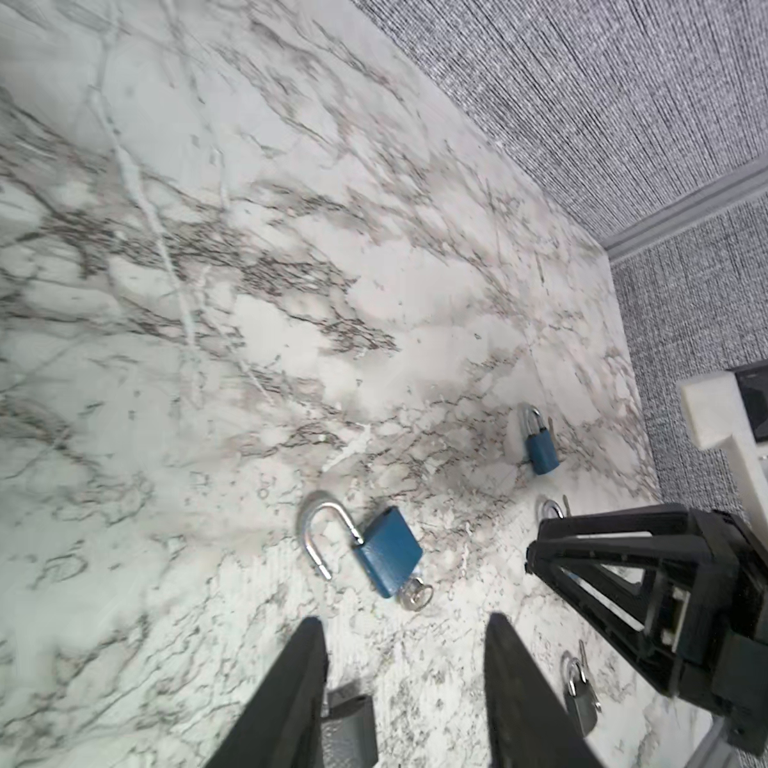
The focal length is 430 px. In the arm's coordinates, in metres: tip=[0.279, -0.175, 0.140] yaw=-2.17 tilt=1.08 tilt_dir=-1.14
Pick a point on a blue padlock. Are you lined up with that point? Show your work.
Blue padlock: at (386, 550)
Going straight down, the gripper lands at: (177, 614)
Error right in the picture ~ 0.107 m
Error up in the picture ~ 0.028 m
Picture right, in the arm's axes = (cos(yaw), sin(yaw)) = (cos(-2.17), sin(-2.17)) = (-0.564, -0.826)
Picture up, in the arm's axes = (-sin(yaw), cos(yaw)) = (0.826, -0.564)
Move = error right * picture right + error up * picture up = 0.107 * (-0.564, -0.826) + 0.028 * (0.826, -0.564) = (-0.037, -0.104) m
Target = tip + move = (0.279, -0.175) + (-0.037, -0.104) = (0.242, -0.279) m
Length of the move = sqrt((-0.037)**2 + (-0.104)**2) = 0.110 m
Lined up (within 0.02 m)? 0.110 >= 0.02, so no
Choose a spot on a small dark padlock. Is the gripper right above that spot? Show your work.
Small dark padlock: at (582, 702)
Going straight down, the gripper lands at: (177, 614)
Error right in the picture ~ 0.335 m
Error up in the picture ~ -0.078 m
Picture right, in the arm's axes = (cos(yaw), sin(yaw)) = (cos(-2.17), sin(-2.17)) = (-0.564, -0.826)
Picture up, in the arm's axes = (-sin(yaw), cos(yaw)) = (0.826, -0.564)
Move = error right * picture right + error up * picture up = 0.335 * (-0.564, -0.826) + (-0.078) * (0.826, -0.564) = (-0.253, -0.233) m
Target = tip + move = (0.279, -0.175) + (-0.253, -0.233) = (0.026, -0.408) m
Length of the move = sqrt((-0.253)**2 + (-0.233)**2) = 0.344 m
Lined up (within 0.02 m)? 0.344 >= 0.02, so no
